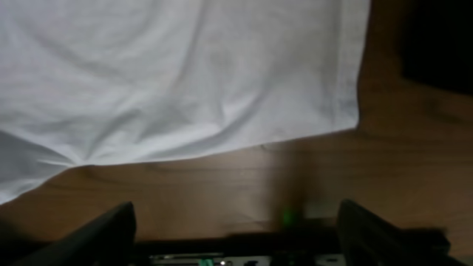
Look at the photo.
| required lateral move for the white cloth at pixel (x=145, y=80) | left |
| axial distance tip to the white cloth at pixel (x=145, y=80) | 16.8 centimetres |
